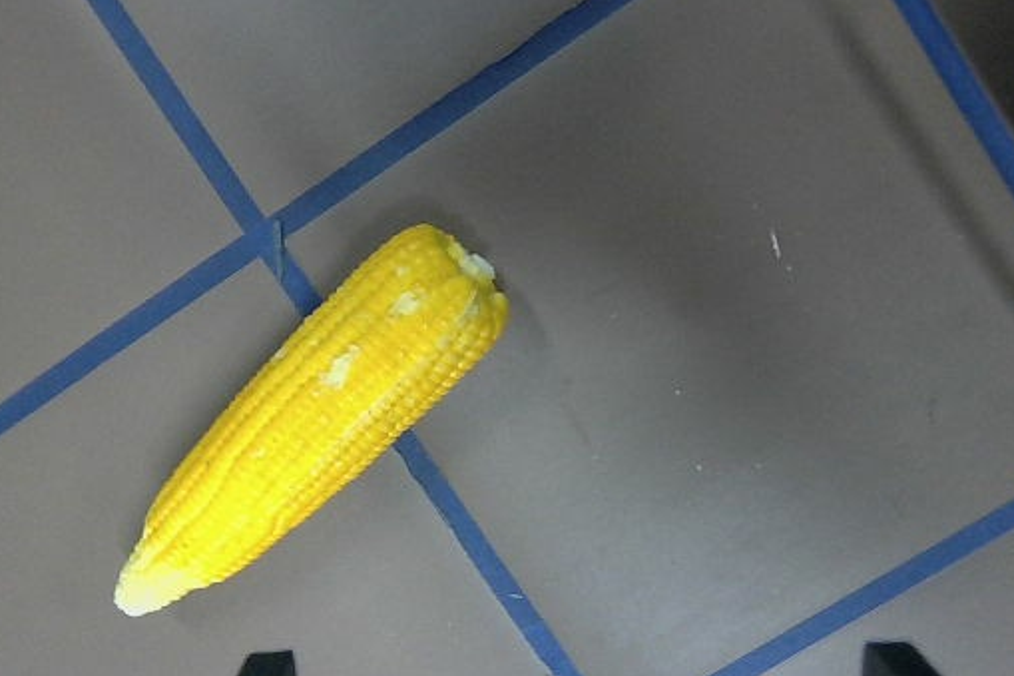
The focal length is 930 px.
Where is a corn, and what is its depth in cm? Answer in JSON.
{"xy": [419, 312], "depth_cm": 33.6}
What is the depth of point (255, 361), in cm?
37.0
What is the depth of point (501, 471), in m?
0.375
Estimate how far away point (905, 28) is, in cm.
33.0
